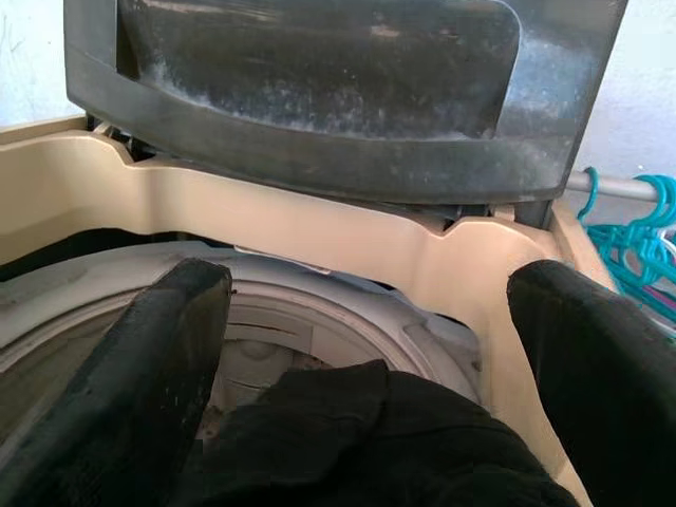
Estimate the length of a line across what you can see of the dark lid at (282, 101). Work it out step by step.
Actual size ≈ 41.9 cm
Endpoints: (74, 101), (592, 101)
Size in pixels = 592 - 74 = 518 px
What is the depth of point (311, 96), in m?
0.332
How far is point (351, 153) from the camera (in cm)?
32.8
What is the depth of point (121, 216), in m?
0.406
